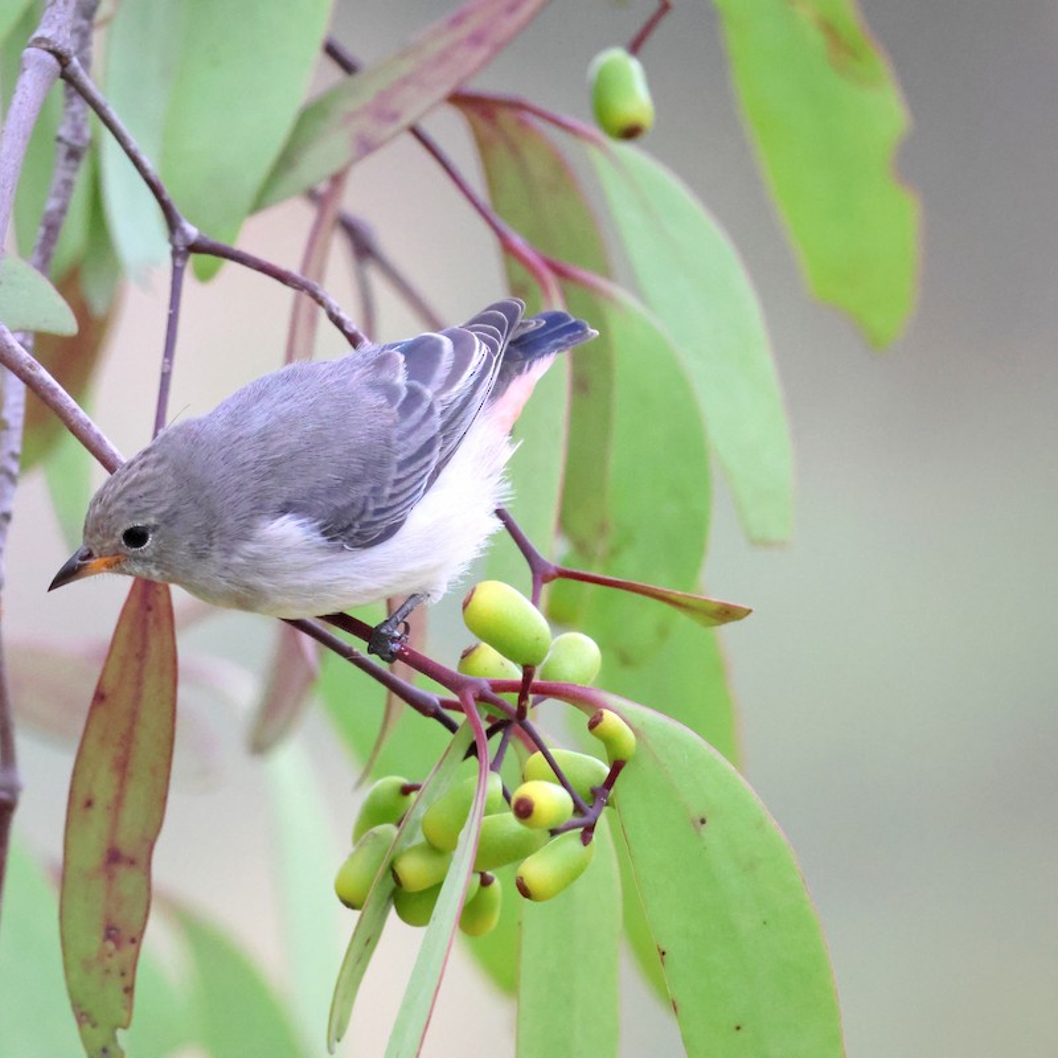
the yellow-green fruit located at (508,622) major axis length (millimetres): 14
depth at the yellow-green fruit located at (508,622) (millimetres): 320
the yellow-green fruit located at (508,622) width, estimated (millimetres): 8
